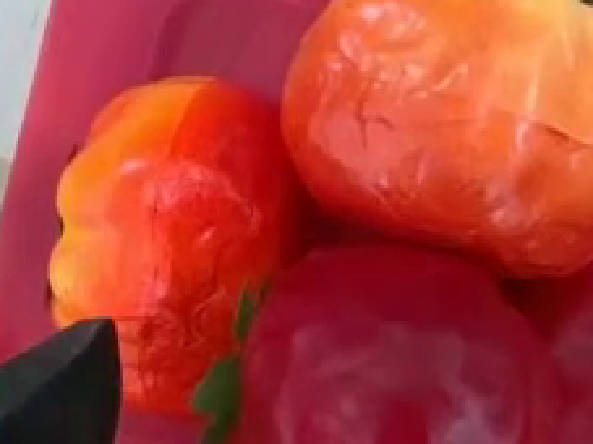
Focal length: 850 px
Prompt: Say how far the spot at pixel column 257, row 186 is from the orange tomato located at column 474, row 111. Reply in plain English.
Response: Straight-line distance, the spot at pixel column 257, row 186 to the orange tomato located at column 474, row 111: 5.0cm.

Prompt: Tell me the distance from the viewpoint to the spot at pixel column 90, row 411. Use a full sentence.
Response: Judging by eye, the spot at pixel column 90, row 411 is 9.4cm from the camera.

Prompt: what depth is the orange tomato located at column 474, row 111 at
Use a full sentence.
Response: The z-distance from the camera to the orange tomato located at column 474, row 111 is 15.4cm.

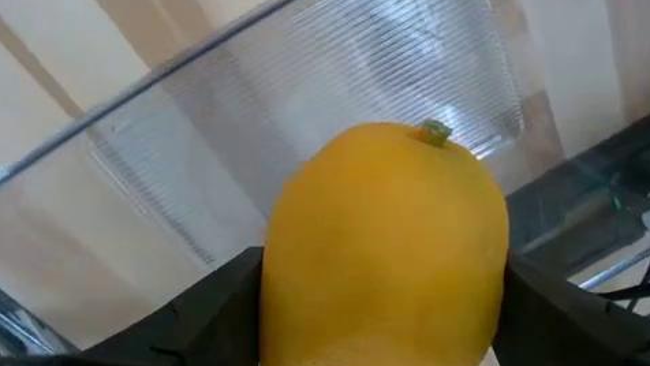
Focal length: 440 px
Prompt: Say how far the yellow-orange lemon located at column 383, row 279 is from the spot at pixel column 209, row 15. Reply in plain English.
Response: Straight-line distance, the yellow-orange lemon located at column 383, row 279 to the spot at pixel column 209, row 15: 16.5cm.

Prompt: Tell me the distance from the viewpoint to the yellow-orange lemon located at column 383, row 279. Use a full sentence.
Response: Judging by eye, the yellow-orange lemon located at column 383, row 279 is 8.1cm from the camera.

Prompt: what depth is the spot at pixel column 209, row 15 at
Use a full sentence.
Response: The z-distance from the camera to the spot at pixel column 209, row 15 is 20.2cm.

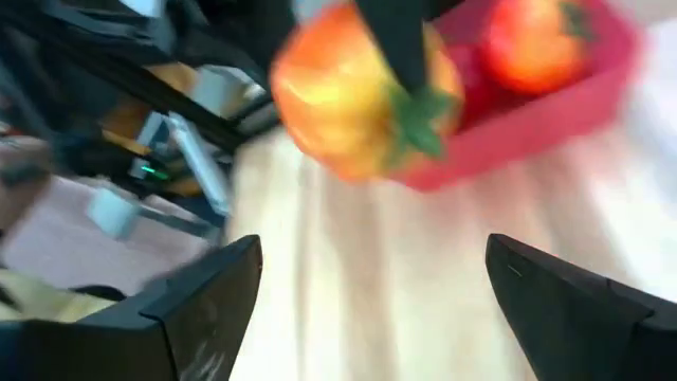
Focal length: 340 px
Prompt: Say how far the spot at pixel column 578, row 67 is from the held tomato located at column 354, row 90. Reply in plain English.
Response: Straight-line distance, the spot at pixel column 578, row 67 to the held tomato located at column 354, row 90: 20.3cm.

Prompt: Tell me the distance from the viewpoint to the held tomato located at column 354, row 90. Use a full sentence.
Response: Judging by eye, the held tomato located at column 354, row 90 is 12.5cm from the camera.

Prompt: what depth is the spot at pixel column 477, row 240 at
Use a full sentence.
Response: The z-distance from the camera to the spot at pixel column 477, row 240 is 27.1cm.

